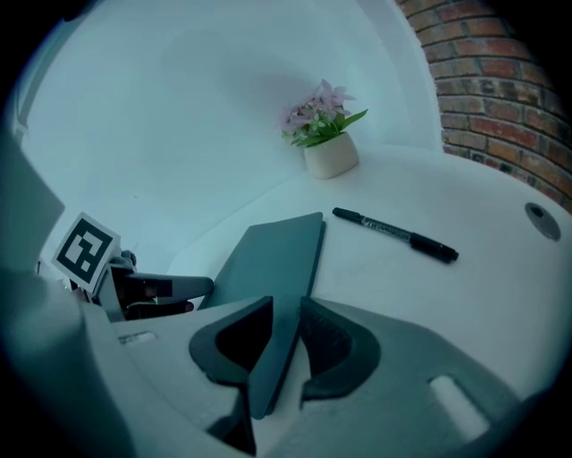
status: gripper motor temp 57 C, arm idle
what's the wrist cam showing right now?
A gripper is over a dark teal book-like object on a white table, with a black marker and a small potted plant with pink flowers nearby.
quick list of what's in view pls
Potted flowers, black marker, dark teal book-like object, gripper, square black-and-white tag, white table, brick wall
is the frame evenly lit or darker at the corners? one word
Darker
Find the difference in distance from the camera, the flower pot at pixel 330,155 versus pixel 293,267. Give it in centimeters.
11.4cm.
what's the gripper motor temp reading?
The gripper motor temp is 57 C.
